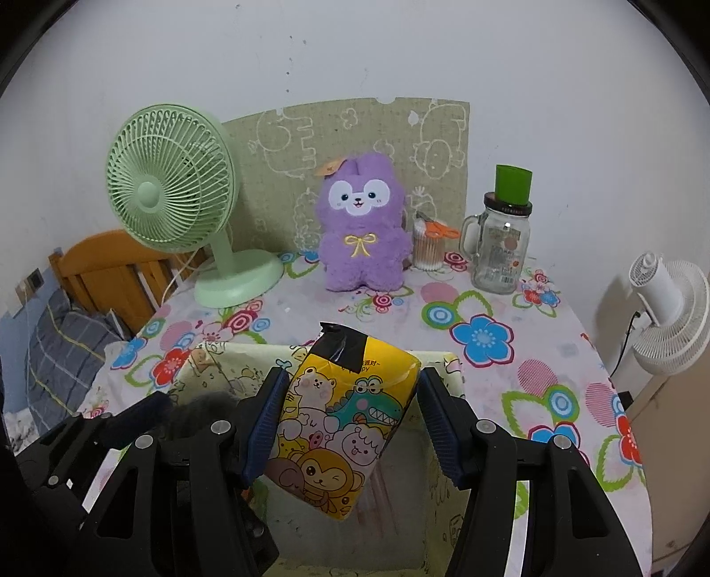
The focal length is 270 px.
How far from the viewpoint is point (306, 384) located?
0.107m

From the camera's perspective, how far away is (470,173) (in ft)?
1.336

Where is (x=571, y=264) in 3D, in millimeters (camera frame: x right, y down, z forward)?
(491, -90, 464)

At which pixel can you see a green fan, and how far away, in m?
[171, 178], 0.242 m

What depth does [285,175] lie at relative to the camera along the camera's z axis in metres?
0.452

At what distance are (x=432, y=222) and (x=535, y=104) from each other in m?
0.312

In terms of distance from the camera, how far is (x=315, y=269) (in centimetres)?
47.5

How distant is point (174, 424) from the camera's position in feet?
0.335

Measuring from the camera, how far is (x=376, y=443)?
0.090m

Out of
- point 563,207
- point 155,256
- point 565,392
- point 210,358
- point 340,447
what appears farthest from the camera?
point 155,256

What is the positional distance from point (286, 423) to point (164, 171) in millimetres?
310

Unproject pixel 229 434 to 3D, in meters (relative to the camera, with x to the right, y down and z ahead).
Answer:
(-0.037, 0.039, 0.070)

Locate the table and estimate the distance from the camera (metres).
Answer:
(510, 377), 0.256 metres

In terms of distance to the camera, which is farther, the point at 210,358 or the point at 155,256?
the point at 155,256

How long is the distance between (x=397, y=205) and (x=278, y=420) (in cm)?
35.6

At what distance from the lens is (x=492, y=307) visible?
35.2cm

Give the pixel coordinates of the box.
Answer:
[447,369]

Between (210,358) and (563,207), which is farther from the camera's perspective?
(563,207)

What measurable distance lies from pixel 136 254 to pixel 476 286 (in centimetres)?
79.1

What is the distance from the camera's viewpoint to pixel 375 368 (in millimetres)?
105

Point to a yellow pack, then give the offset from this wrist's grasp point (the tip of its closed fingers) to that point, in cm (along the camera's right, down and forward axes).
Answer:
(342, 422), offset (-0.5, 0.7, -3.4)
